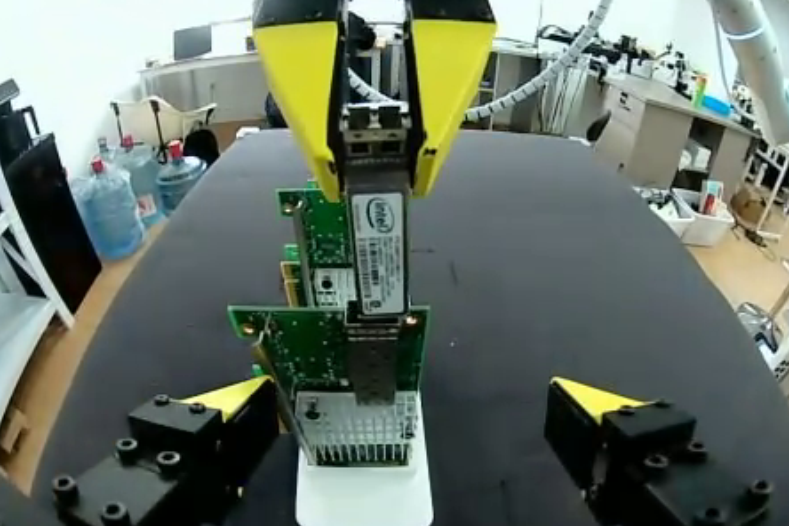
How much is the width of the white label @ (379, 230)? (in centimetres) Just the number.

1.3

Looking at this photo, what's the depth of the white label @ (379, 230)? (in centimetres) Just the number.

9.9

